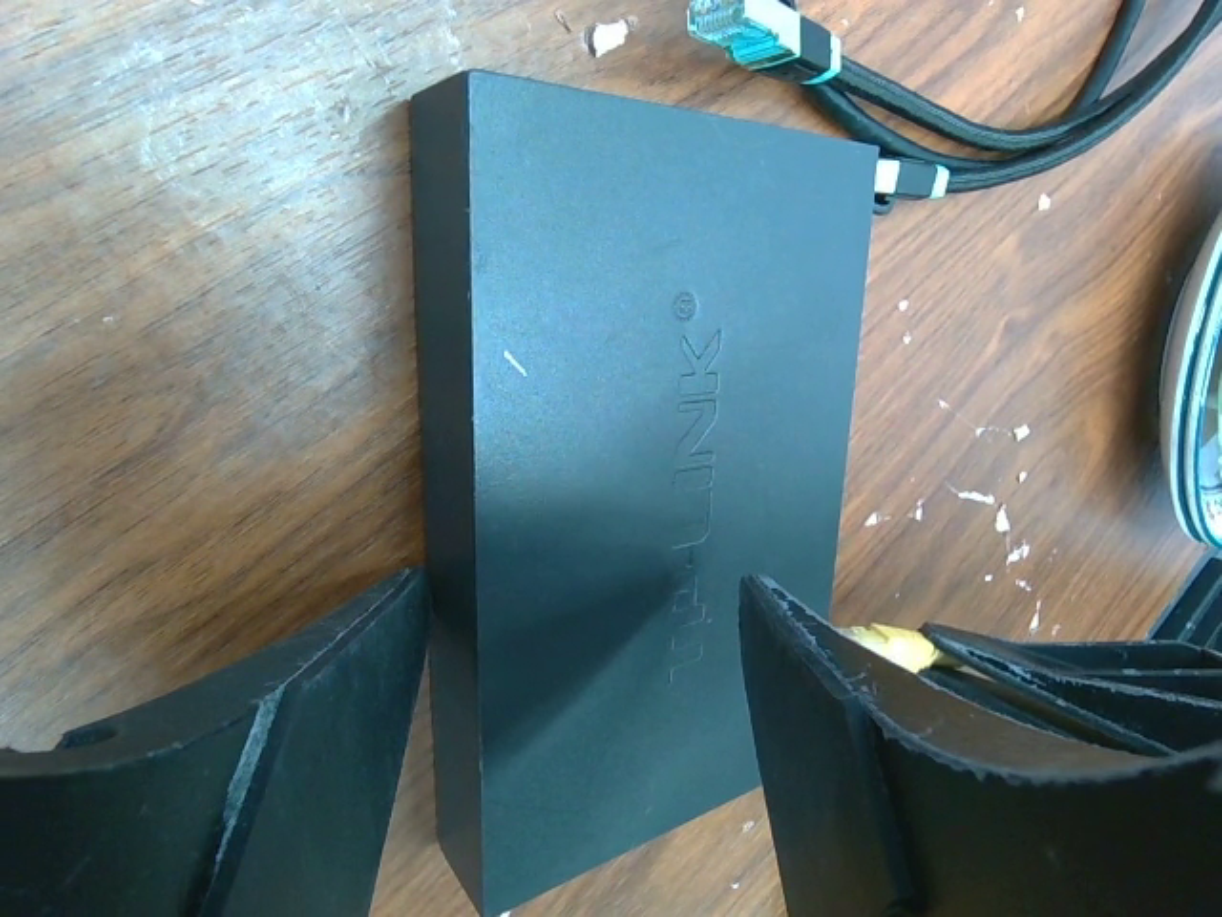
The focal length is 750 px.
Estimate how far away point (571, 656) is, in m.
0.14
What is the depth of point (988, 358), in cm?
25.8
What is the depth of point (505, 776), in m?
0.14
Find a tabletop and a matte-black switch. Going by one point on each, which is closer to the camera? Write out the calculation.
Tabletop: at (191, 287), depth ≈ 11.8 cm
Matte-black switch: at (631, 497), depth ≈ 14.4 cm
Comparison: 11.8 < 14.4
Closer: tabletop
